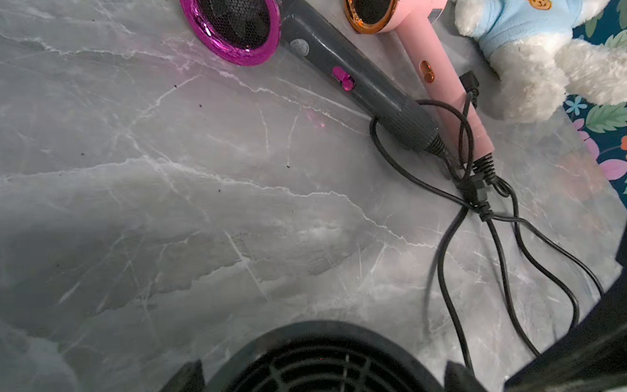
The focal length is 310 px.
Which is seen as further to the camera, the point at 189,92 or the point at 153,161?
the point at 189,92

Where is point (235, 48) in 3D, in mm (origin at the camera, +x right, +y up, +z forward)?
(-60, 108, 252)

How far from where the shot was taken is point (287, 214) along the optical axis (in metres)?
0.23

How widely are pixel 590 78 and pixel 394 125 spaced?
0.31m

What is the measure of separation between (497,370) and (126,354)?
274 millimetres

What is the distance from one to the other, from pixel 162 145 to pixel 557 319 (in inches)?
15.79

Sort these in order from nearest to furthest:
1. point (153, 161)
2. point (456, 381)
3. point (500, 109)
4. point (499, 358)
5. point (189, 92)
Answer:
point (456, 381), point (153, 161), point (189, 92), point (499, 358), point (500, 109)

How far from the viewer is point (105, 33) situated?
225mm

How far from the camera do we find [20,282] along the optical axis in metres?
0.16

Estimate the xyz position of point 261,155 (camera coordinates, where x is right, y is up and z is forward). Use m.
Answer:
(-0.039, 0.028, 0.240)

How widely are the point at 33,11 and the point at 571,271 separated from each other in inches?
21.60

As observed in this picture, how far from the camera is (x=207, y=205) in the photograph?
0.21 m

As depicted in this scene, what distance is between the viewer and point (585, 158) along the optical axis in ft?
1.69

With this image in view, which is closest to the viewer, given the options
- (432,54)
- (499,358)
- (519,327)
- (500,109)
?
(499,358)

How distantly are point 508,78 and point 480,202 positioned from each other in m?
0.20

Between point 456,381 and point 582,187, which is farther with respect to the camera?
point 582,187

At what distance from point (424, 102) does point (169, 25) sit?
23.4 centimetres

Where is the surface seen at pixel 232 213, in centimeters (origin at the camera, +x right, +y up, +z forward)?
(-5.4, -1.1, 21.3)

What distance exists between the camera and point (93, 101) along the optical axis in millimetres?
203

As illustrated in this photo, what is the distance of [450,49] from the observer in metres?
0.44

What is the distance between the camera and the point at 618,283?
0.10 metres

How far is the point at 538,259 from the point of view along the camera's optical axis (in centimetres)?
34.4

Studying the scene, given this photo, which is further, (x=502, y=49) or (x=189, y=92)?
(x=502, y=49)
